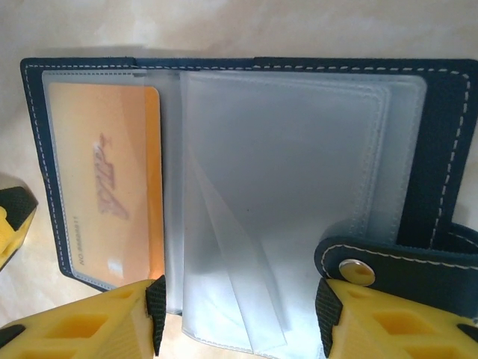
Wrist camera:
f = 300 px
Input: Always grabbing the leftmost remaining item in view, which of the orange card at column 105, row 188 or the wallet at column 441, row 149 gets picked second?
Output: the wallet
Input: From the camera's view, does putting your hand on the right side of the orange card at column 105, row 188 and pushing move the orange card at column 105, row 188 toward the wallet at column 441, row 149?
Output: no
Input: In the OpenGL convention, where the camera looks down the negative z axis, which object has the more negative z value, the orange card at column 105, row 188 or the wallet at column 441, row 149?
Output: the orange card
